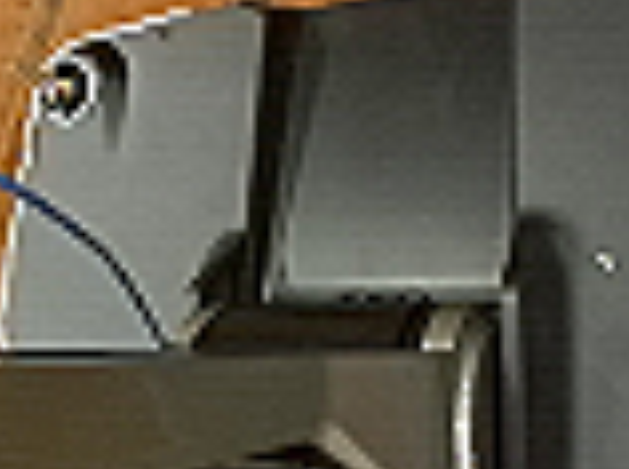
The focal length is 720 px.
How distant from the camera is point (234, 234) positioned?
1.679 ft

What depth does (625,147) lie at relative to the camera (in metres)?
0.393

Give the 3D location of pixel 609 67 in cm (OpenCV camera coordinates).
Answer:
(17.4, -10.0, 40.7)

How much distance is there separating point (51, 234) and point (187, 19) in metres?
0.199

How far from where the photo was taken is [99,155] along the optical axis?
1.946 feet

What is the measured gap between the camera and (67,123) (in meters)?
0.610

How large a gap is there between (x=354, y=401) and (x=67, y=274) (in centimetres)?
37.2

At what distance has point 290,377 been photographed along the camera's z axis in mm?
242

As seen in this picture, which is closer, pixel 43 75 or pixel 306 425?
pixel 306 425

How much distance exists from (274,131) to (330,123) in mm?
41

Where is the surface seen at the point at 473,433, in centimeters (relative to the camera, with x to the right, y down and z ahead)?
(7.3, 9.1, 32.0)

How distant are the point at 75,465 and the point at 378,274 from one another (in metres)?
0.330

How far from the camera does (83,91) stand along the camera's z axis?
1.978 feet

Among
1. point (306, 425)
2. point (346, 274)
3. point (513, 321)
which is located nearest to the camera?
point (306, 425)

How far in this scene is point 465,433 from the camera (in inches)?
12.47

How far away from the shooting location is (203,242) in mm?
525

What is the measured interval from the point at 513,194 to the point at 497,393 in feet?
0.457

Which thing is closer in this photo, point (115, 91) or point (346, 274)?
point (346, 274)

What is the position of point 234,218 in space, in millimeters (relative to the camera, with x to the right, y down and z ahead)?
(-53, -11, 516)

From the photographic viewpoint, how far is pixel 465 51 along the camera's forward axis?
0.495 metres

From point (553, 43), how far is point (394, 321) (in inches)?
8.14

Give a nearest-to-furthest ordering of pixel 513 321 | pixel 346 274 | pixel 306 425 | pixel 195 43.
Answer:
pixel 306 425 < pixel 513 321 < pixel 346 274 < pixel 195 43

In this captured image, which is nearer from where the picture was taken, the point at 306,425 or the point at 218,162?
the point at 306,425
